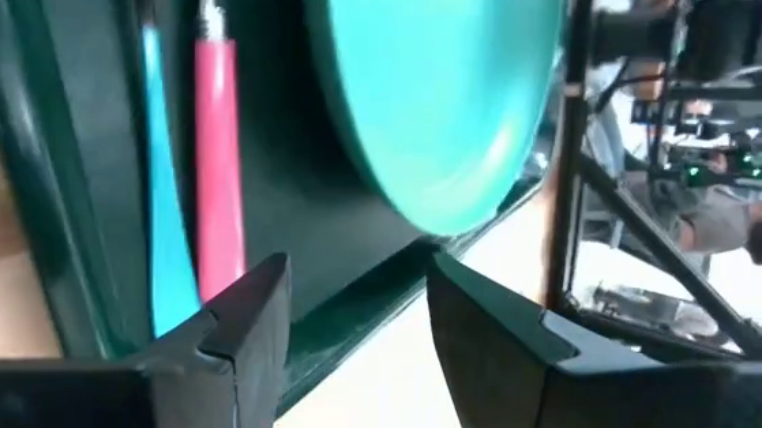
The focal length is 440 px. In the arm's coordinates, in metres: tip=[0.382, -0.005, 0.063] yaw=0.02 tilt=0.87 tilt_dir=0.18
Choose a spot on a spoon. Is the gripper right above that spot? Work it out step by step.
Spoon: at (165, 224)
Spot straight below the gripper: (214, 227)
Gap right in the image ≈ -0.015 m
Gap up in the image ≈ 0.003 m
Image right, in the arm's axes = (cos(yaw), sin(yaw)) = (cos(0.02), sin(0.02)) = (1.000, 0.020)
Image up, in the arm's axes = (-sin(yaw), cos(yaw)) = (-0.020, 1.000)
Move = gap right × image right + gap up × image up = -0.015 × (1.000, 0.020) + 0.003 × (-0.020, 1.000) = (-0.015, 0.003) m
Target = tip + move = (0.382, -0.005) + (-0.015, 0.003) = (0.367, -0.002) m
Length of the move = √((-0.015)² + 0.003²) = 0.015 m
Lined up (within 0.02 m)? 0.015 < 0.02, so yes
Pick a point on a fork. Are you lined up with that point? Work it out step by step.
Fork: at (218, 181)
Spot straight below the gripper: (214, 227)
Gap right in the image ≈ 0.002 m
Gap up in the image ≈ 0.016 m
Image right, in the arm's axes = (cos(yaw), sin(yaw)) = (cos(0.02), sin(0.02)) = (1.000, 0.020)
Image up, in the arm's axes = (-sin(yaw), cos(yaw)) = (-0.020, 1.000)
Move = gap right × image right + gap up × image up = 0.002 × (1.000, 0.020) + 0.016 × (-0.020, 1.000) = (0.002, 0.016) m
Target = tip + move = (0.382, -0.005) + (0.002, 0.016) = (0.384, 0.011) m
Length of the move = √(0.002² + 0.016²) = 0.016 m
Lined up (within 0.02 m)? 0.016 < 0.02, so yes
